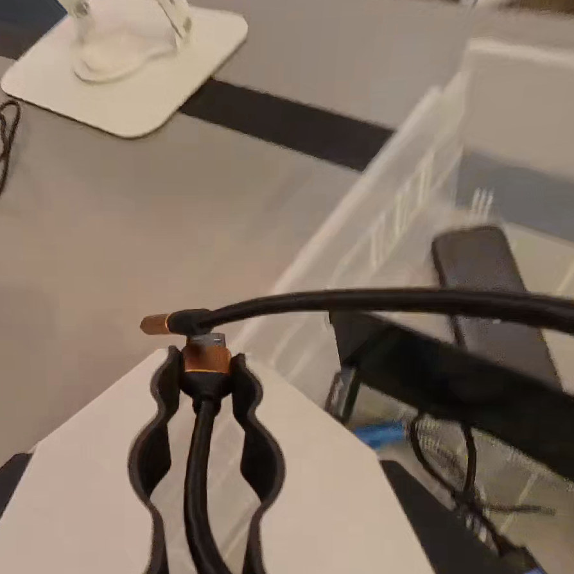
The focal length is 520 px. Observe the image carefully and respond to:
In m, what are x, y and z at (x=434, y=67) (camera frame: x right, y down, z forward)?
(0.104, -0.154, 0.466)

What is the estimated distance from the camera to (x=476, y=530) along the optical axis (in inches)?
9.48

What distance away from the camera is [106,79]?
522 mm

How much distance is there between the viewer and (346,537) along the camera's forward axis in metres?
0.074

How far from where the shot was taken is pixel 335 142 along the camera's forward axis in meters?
0.433

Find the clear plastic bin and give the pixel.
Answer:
(420, 164)

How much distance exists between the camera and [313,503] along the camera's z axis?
80mm

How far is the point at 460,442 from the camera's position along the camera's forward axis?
0.274m

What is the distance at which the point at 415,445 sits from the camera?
0.858ft

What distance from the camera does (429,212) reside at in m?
0.326
